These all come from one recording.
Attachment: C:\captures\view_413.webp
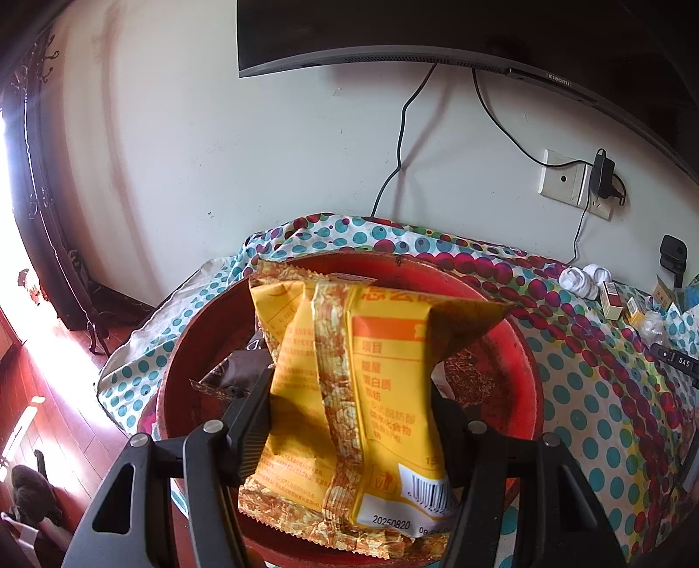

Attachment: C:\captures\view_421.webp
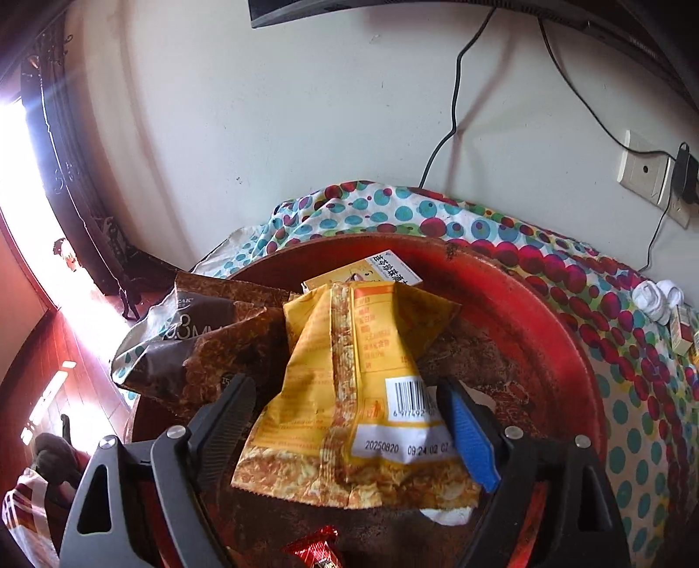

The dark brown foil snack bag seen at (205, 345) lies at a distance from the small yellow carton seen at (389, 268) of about 0.154 m.
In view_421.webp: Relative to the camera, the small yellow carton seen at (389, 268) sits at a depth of 0.224 m.
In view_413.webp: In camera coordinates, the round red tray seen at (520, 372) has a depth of 0.198 m.
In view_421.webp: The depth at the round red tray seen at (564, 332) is 0.150 m.
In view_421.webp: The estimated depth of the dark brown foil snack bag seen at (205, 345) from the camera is 0.138 m.
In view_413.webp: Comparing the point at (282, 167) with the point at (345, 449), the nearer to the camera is the point at (345, 449).
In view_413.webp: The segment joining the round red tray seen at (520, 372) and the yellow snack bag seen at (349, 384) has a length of 0.198 m.
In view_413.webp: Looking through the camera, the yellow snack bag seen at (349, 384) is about 0.080 m away.
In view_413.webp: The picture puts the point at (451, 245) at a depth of 0.382 m.
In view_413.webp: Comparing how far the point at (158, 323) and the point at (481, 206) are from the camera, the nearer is the point at (481, 206).
